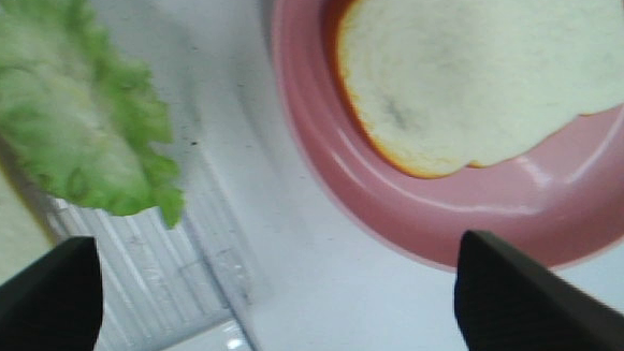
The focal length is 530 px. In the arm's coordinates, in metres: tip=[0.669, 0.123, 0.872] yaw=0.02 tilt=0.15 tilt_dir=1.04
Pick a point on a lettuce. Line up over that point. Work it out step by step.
Lettuce: pixel (71, 118)
Where the gripper would land: (249, 130)
Error right in the image ≈ -0.080 m
Error up in the image ≈ 0.009 m
Image right, in the arm's axes = (cos(yaw), sin(yaw)) = (cos(0.02), sin(0.02)) = (1.000, 0.020)
Image up, in the arm's axes = (-sin(yaw), cos(yaw)) = (-0.020, 1.000)
Move = error right × image right + error up × image up = -0.080 × (1.000, 0.020) + 0.009 × (-0.020, 1.000) = (-0.080, 0.007) m
Goal = tip + move = (0.669, 0.123) + (-0.080, 0.007) = (0.589, 0.130) m
Distance to move = √((-0.080)² + 0.007²) = 0.080 m
Already lined up (within 0.02 m)? 0.080 ≥ 0.02, so no
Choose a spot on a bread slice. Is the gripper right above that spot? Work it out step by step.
Bread slice: pixel (484, 59)
Where the gripper would land: (249, 130)
Error right in the image ≈ 0.102 m
Error up in the image ≈ 0.039 m
Image right, in the arm's axes = (cos(yaw), sin(yaw)) = (cos(0.02), sin(0.02)) = (1.000, 0.020)
Image up, in the arm's axes = (-sin(yaw), cos(yaw)) = (-0.020, 1.000)
Move = error right × image right + error up × image up = 0.102 × (1.000, 0.020) + 0.039 × (-0.020, 1.000) = (0.101, 0.041) m
Goal = tip + move = (0.669, 0.123) + (0.101, 0.041) = (0.770, 0.164) m
Distance to move = √(0.101² + 0.041²) = 0.109 m
Lined up (within 0.02 m)? 0.109 ≥ 0.02, so no
